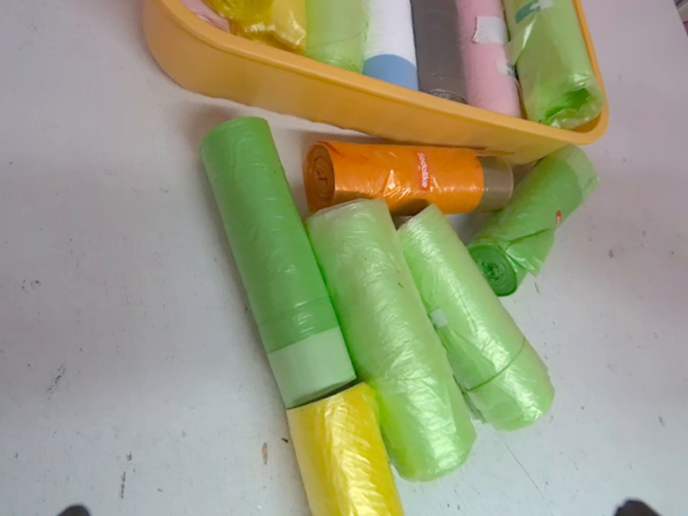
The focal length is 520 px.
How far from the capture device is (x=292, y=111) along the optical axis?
1.072 ft

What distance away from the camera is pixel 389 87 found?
296 millimetres

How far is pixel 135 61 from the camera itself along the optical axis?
0.31 meters

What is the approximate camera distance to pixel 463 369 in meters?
0.31

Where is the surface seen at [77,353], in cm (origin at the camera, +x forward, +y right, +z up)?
(24.8, -12.6, -4.2)

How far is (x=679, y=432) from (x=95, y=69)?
0.50 m

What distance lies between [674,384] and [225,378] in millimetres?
390

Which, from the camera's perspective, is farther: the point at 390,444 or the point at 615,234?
the point at 615,234

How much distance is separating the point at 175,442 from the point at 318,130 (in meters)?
0.20

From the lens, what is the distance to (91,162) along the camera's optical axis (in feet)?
0.91

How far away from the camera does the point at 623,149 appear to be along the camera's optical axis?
0.53 meters

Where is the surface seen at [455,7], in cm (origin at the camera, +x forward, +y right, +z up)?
(39.6, 8.6, 18.1)

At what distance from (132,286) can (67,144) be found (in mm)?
79

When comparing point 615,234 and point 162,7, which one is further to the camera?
point 615,234

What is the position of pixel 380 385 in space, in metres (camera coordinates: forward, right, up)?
(0.277, 0.019, -0.063)

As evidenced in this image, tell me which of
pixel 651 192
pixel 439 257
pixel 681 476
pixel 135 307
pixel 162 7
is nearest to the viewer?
pixel 162 7

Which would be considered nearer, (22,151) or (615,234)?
(22,151)

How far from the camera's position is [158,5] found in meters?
0.25

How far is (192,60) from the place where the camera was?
0.28 m

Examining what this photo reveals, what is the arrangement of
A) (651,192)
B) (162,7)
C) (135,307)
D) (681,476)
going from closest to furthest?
(162,7) < (135,307) < (681,476) < (651,192)

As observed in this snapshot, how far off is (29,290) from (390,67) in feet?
0.80

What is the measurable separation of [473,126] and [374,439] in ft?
0.63

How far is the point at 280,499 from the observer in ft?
0.89
